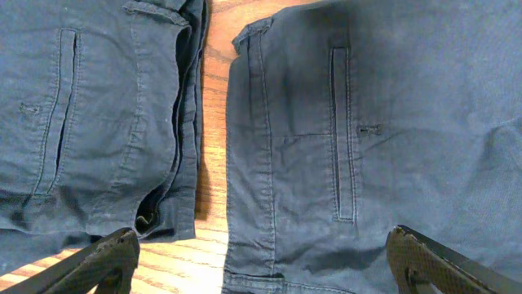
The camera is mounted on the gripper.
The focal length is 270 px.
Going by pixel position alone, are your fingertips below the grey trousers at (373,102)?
Yes.
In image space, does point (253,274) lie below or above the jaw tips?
In the photo, point (253,274) is below the jaw tips.
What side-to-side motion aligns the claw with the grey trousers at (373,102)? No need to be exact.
For the grey trousers at (373,102): 10 cm right.
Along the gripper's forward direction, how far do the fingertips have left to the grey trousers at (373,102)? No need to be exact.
16 cm or so.
